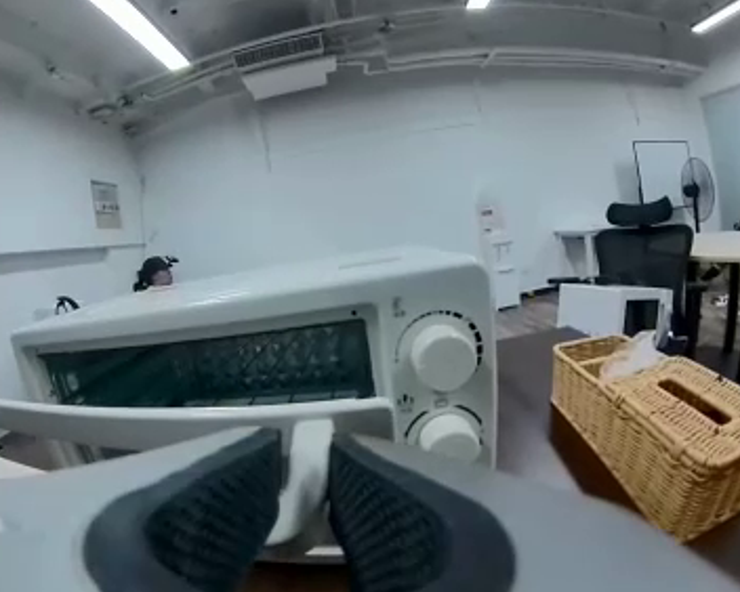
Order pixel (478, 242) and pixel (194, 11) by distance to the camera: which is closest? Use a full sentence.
Of pixel (478, 242) and pixel (194, 11), the camera is closer to pixel (194, 11).
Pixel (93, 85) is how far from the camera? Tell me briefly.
The camera's distance to pixel (93, 85) comes out to 1.98m.
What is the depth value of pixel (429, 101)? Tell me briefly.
Pixel (429, 101) lies at roughly 3.41m from the camera.
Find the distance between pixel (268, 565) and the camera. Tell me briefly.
The camera sees pixel (268, 565) at a depth of 0.24m.
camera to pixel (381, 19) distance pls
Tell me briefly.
The camera is separated from pixel (381, 19) by 2.41m.
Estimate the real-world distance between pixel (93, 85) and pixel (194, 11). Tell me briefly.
As the crow flies, pixel (93, 85) to pixel (194, 11) is 1.25m.
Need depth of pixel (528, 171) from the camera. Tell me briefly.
The distance between the lens and pixel (528, 171) is 3.59m.
